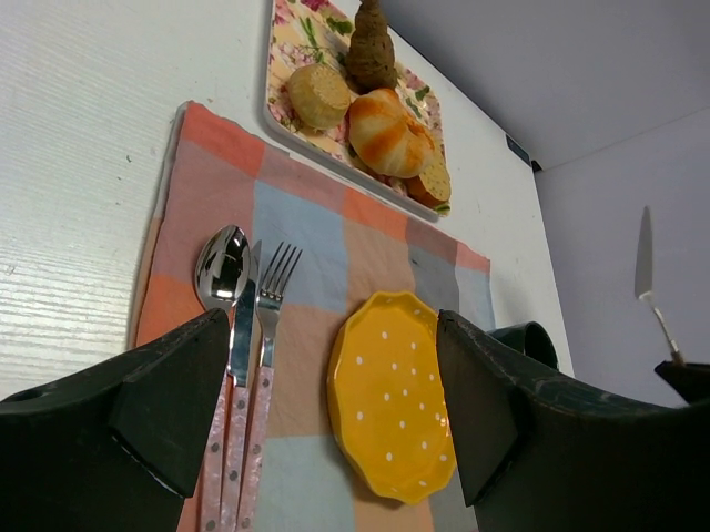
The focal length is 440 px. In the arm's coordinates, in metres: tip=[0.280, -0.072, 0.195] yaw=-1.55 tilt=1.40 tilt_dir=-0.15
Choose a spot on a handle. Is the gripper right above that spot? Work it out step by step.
Handle: pixel (264, 374)
Going straight down, the gripper lands at: (130, 385)
Offset right in the image ~ 0.090 m
Offset up in the image ~ 0.020 m
Image right, in the arm's axes = (cos(yaw), sin(yaw)) = (cos(-1.55), sin(-1.55)) = (0.021, -1.000)
Image up, in the arm's axes = (-sin(yaw), cos(yaw)) = (1.000, 0.021)
Move = offset right * image right + offset up * image up = 0.090 * (0.021, -1.000) + 0.020 * (1.000, 0.021) = (0.022, -0.090) m
New position = tip + move = (0.280, -0.072) + (0.022, -0.090) = (0.302, -0.162) m
Length of the move = sqrt(0.022**2 + (-0.090)**2) = 0.093 m
Lined up (within 0.02 m)? 0.093 >= 0.02, so no
